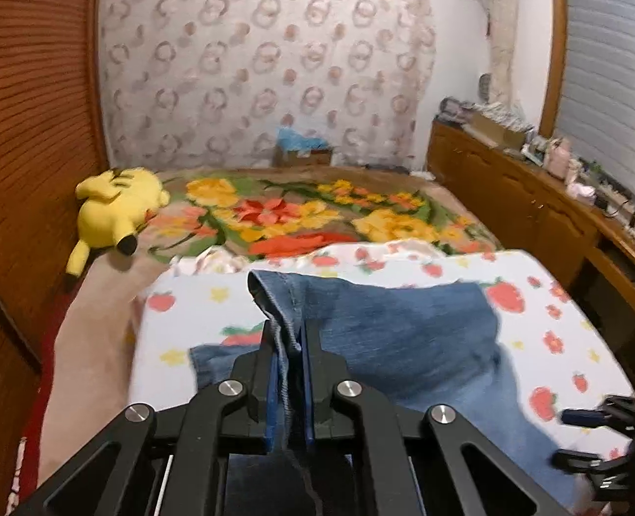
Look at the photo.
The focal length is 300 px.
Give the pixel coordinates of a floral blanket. <298, 216>
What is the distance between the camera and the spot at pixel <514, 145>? 154.7 centimetres.
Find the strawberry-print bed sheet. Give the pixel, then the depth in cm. <539, 319>, 36.5 centimetres
